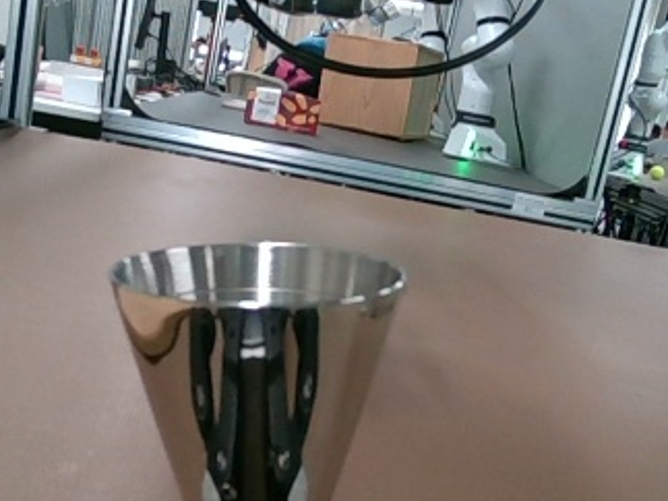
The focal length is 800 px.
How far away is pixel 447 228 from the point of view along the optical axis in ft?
3.633

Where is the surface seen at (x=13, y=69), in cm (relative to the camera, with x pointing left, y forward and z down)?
(50.0, 123.7, -28.2)

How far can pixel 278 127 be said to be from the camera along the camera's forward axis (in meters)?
2.439

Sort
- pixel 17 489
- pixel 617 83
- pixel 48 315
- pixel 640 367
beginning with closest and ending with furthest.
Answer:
1. pixel 17 489
2. pixel 48 315
3. pixel 640 367
4. pixel 617 83

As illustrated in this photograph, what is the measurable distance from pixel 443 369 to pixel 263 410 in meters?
0.418

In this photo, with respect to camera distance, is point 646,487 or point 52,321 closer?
point 646,487

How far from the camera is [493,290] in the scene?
0.782 m

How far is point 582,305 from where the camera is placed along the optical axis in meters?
0.800

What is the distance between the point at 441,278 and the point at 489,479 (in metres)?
0.425

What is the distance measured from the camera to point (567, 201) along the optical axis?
1.917m

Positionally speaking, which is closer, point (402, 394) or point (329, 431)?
point (329, 431)

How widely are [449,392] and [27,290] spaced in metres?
0.273

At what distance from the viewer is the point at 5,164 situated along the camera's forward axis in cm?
92.9

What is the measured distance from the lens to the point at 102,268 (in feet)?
1.930

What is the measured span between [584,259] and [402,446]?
0.773m

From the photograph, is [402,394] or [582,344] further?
[582,344]

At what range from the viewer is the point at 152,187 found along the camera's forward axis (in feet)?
3.233

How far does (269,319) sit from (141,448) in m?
0.252

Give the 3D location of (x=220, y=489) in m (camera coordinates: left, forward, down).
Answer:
(0.017, 0.118, 0.036)

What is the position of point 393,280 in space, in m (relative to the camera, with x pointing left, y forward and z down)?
(-0.010, 0.137, 0.005)

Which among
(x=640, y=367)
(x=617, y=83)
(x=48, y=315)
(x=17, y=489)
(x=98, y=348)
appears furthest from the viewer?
(x=617, y=83)

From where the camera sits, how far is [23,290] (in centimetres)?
50.5

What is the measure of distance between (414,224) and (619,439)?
0.656 meters
